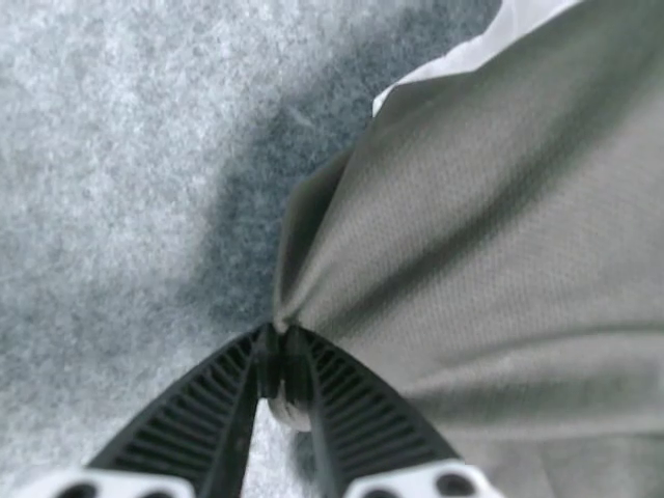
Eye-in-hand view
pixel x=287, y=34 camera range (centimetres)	14.6
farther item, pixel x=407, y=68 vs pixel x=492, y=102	pixel x=407, y=68
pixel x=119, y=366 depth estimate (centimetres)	14.8
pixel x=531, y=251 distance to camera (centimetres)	13.5
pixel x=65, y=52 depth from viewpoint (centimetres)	13.6
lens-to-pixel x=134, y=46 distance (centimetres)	13.9
